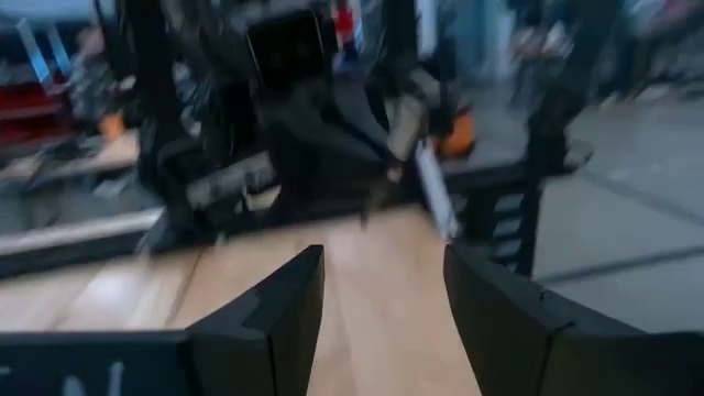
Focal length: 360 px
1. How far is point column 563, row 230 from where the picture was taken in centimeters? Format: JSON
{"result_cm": 197}
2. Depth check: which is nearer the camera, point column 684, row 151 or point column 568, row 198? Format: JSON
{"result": "point column 568, row 198"}
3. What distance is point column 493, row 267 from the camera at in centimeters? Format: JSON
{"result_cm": 9}
